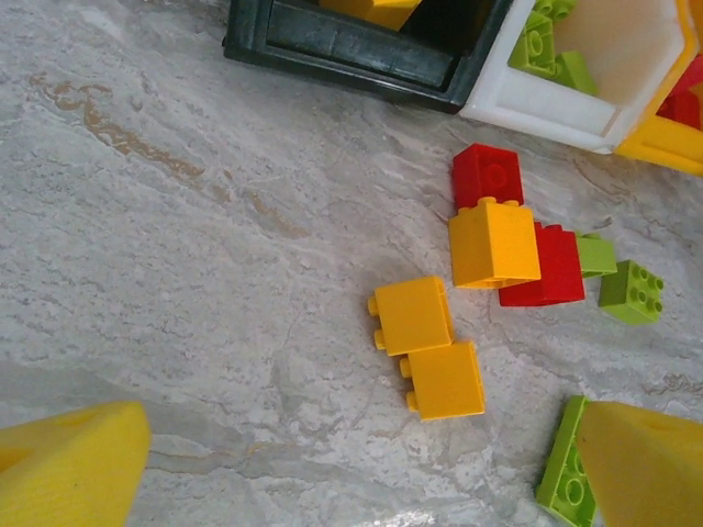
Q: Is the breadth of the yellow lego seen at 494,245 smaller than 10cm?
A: Yes.
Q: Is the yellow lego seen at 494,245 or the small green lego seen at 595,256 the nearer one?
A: The yellow lego.
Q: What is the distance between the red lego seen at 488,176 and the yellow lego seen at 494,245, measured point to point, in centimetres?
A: Approx. 4.4cm.
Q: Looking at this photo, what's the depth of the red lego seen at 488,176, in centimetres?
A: Approx. 23.2cm.
